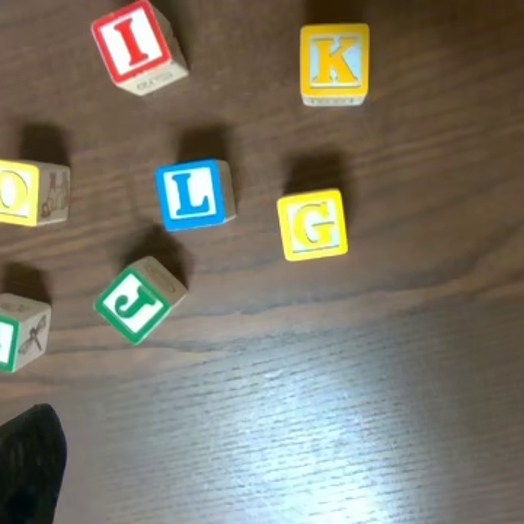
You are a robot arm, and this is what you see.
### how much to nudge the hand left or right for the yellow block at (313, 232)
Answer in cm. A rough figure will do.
1 cm to the right.

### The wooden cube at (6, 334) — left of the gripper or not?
Yep.

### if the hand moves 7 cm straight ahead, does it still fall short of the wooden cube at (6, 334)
Yep.

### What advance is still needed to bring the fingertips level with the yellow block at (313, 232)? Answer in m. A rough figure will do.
~0.13 m.

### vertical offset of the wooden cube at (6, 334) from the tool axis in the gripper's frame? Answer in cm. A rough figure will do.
6 cm down.

